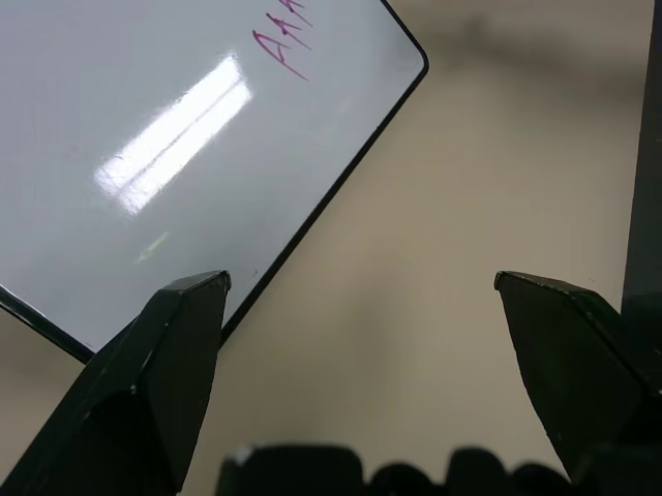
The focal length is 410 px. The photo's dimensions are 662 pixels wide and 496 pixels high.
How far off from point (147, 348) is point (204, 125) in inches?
5.87

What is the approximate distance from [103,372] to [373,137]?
0.701ft

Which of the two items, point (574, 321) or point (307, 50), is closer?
point (574, 321)

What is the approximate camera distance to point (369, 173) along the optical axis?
24.4 centimetres

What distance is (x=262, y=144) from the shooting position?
0.668 feet

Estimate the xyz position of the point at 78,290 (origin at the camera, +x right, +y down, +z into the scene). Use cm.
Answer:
(-9.4, 1.5, 15.1)

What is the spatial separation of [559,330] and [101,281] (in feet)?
0.502

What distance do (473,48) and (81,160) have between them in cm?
28.9

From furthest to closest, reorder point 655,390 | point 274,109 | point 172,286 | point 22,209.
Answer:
point 274,109 → point 22,209 → point 172,286 → point 655,390

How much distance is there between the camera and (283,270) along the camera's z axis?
204 mm

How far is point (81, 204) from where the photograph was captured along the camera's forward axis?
15.6 cm

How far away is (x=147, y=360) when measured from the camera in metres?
0.061

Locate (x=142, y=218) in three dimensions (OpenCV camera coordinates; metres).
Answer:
(-0.078, -0.013, 0.167)

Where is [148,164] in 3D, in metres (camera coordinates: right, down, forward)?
(-0.077, -0.036, 0.172)

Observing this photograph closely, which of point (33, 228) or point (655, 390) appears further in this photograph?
point (33, 228)

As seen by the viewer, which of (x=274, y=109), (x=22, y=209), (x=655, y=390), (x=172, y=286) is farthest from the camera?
(x=274, y=109)

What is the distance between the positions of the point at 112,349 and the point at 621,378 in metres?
0.079

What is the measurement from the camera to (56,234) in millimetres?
150

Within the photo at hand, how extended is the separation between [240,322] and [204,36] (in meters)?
0.139

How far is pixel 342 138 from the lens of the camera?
232 mm

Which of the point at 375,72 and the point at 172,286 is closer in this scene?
the point at 172,286

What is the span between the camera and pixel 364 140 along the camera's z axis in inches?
9.50

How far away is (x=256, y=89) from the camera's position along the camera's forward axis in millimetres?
208
